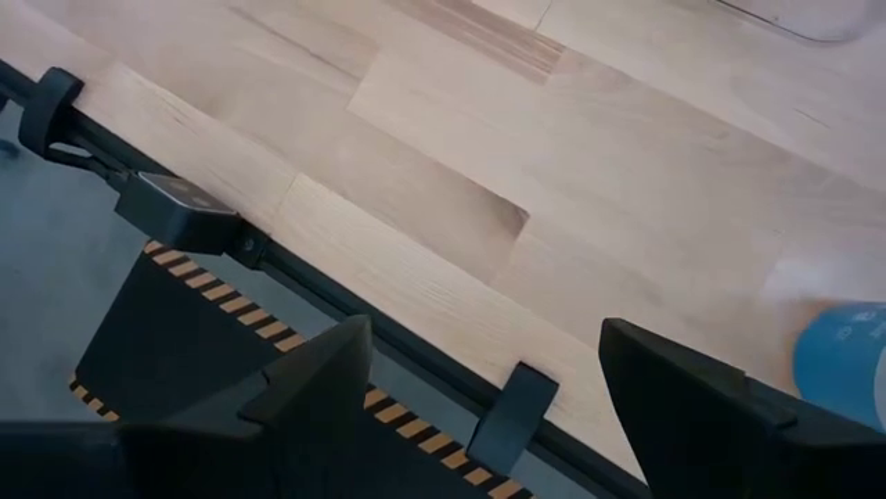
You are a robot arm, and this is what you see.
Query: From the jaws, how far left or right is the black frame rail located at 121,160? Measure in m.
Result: 0.234 m left
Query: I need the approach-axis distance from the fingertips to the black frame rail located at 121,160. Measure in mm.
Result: 211 mm
